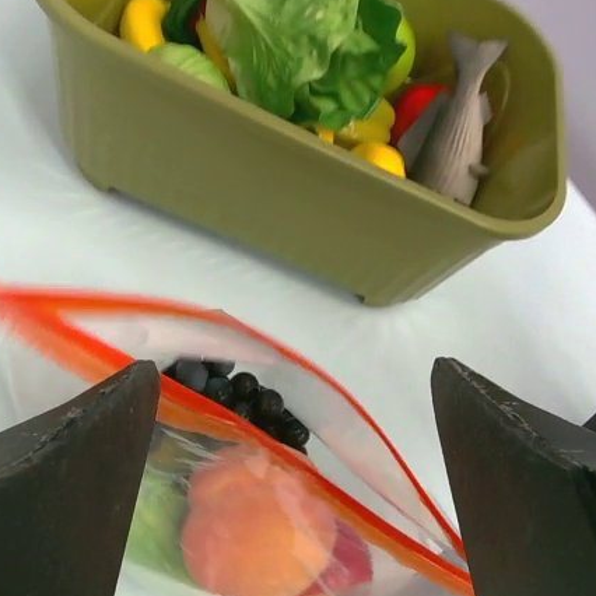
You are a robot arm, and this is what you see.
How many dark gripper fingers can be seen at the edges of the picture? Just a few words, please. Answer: Two gripper fingers
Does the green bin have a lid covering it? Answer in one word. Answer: No
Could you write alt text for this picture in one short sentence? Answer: Two dark gripper fingers reach towards an orange-edged clear bag of produce beside an olive-green bin of food items.
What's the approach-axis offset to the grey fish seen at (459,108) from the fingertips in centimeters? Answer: 36.9 centimeters.
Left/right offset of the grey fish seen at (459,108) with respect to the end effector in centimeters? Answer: 14.7 centimeters right.
